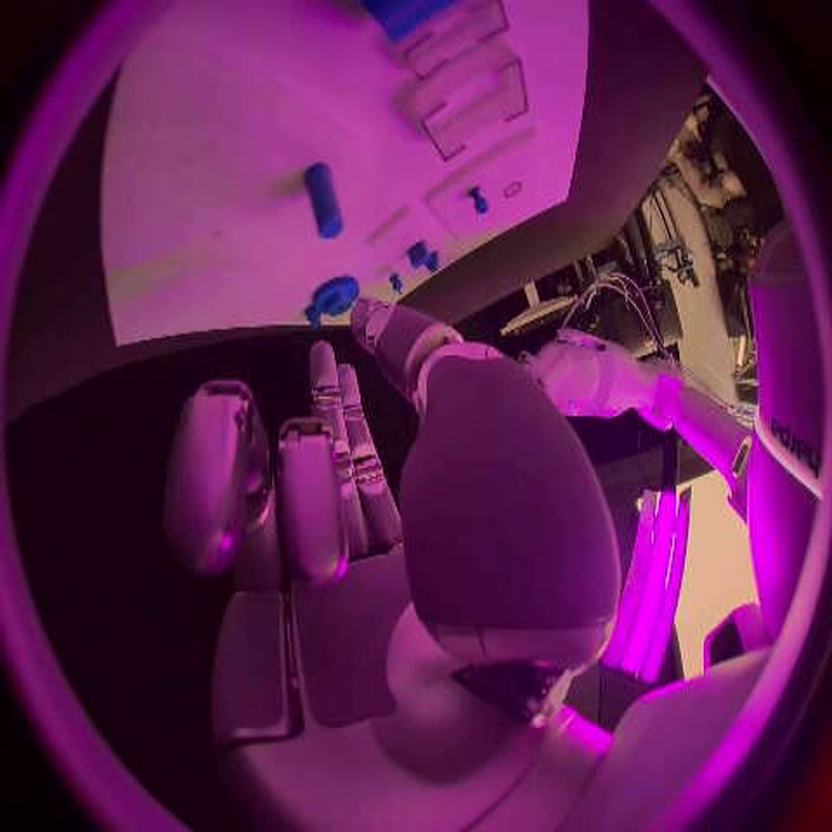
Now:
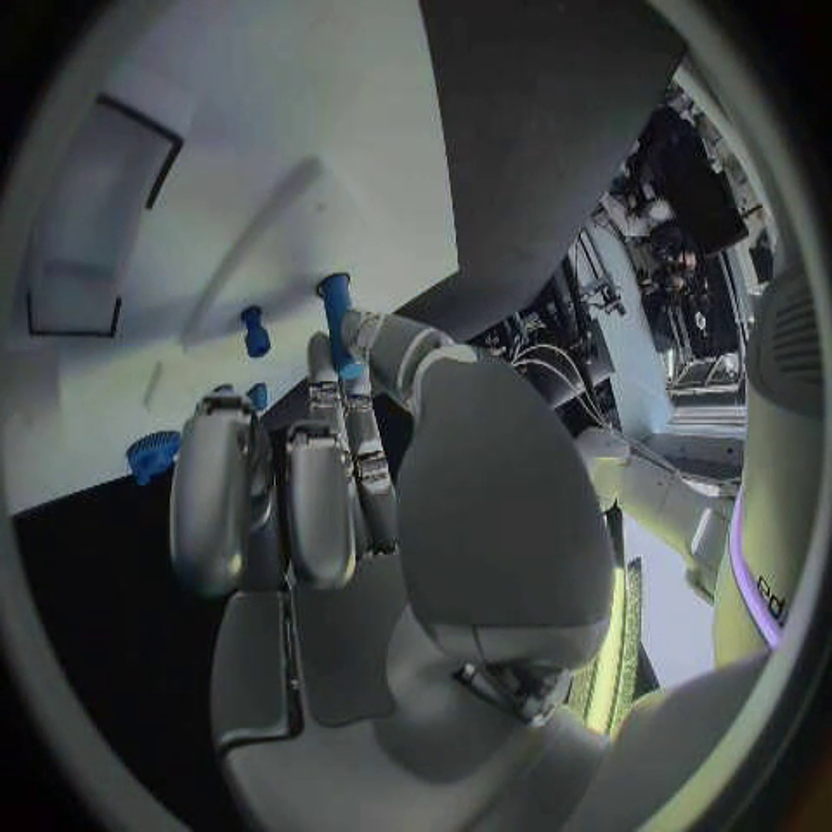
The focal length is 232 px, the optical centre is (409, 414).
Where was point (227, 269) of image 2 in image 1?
[484, 161]
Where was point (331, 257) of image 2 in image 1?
[519, 174]
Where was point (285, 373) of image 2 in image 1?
[450, 251]
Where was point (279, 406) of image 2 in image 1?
[418, 291]
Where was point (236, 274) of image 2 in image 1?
[485, 165]
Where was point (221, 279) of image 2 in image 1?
[478, 165]
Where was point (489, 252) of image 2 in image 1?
[587, 192]
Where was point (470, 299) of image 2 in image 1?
[567, 228]
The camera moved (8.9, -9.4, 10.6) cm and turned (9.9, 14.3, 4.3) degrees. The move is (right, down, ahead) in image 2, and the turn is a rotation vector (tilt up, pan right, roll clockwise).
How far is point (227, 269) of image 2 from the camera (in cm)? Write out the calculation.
In image 1: (484, 161)
Lens distortion: too large to triangulate
Estimated depth ≈ 7.4 cm
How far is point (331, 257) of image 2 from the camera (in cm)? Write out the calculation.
In image 1: (519, 174)
Lens distortion: too large to triangulate
Estimated depth ≈ 11.0 cm
